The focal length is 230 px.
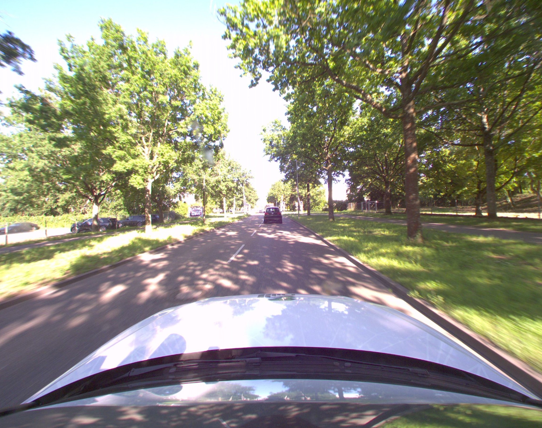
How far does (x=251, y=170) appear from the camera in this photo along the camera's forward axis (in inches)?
1431

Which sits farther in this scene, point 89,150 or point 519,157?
point 519,157

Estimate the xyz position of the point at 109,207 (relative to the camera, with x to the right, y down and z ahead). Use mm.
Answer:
(-29853, -1271, 43017)

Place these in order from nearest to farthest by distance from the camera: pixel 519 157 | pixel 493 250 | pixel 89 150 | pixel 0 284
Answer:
pixel 0 284 → pixel 493 250 → pixel 89 150 → pixel 519 157

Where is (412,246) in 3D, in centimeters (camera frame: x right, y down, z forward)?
(448, 101, 730)

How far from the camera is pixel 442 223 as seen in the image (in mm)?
13899

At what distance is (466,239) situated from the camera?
25.4 ft

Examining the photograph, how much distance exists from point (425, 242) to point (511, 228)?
19.3 ft

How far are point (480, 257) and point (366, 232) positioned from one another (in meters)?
6.14

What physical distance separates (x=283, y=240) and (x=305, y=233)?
296cm

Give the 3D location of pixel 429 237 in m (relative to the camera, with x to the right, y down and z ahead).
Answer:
(5.91, 0.85, 8.58)

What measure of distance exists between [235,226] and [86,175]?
11915 millimetres

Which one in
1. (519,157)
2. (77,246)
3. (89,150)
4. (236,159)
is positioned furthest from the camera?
(236,159)

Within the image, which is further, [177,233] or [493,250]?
[177,233]

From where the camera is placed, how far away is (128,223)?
29.7 metres

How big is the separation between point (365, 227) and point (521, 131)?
10.8 meters

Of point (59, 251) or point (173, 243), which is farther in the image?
point (173, 243)

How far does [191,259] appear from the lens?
23.9ft

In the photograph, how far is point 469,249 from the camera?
6450mm

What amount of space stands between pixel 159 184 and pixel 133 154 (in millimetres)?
4340

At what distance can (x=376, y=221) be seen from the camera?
55.2 feet

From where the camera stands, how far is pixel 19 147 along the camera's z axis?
15227 mm

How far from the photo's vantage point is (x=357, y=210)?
40.8 meters
